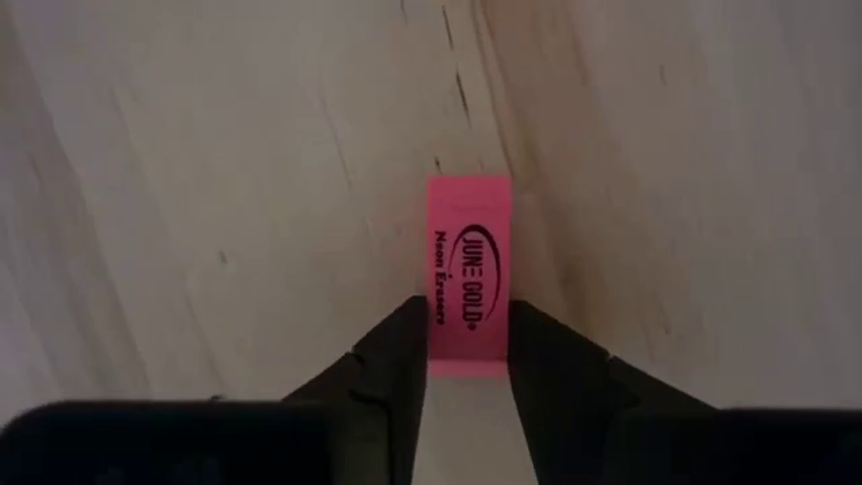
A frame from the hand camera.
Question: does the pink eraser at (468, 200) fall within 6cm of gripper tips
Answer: yes

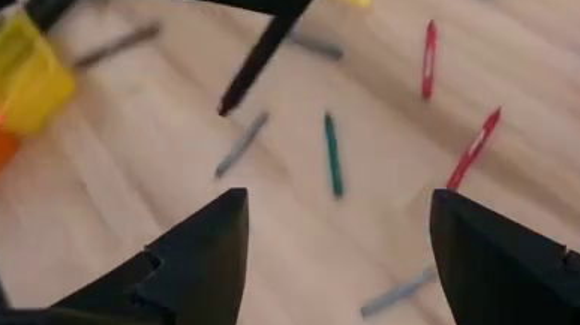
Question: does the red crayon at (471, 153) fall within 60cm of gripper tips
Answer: yes

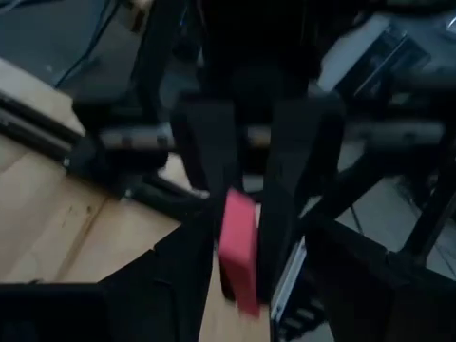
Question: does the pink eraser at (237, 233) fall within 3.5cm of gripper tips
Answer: yes

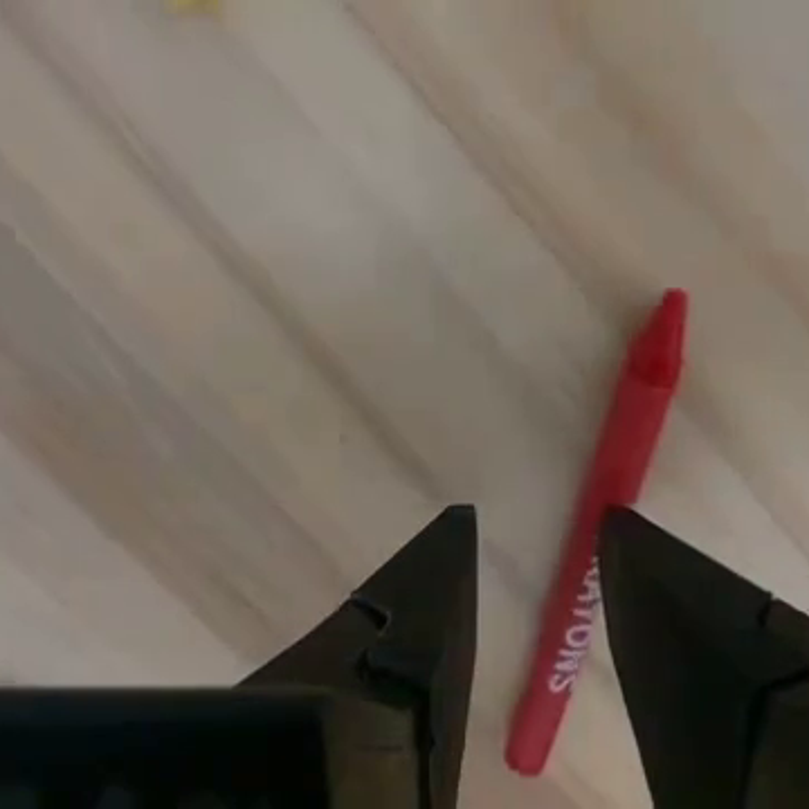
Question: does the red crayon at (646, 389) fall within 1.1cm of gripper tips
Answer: no

